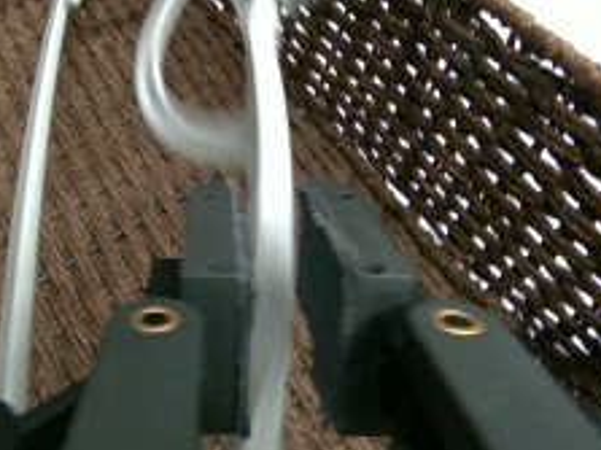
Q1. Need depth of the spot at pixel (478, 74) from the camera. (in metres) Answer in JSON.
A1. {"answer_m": 0.224}

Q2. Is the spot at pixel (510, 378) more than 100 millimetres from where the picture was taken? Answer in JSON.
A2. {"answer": false}

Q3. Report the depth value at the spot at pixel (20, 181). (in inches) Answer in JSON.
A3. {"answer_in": 9.8}

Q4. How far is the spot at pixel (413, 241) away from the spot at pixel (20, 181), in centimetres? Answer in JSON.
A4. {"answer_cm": 18.4}

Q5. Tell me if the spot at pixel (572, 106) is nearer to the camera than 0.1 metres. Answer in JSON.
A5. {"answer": false}

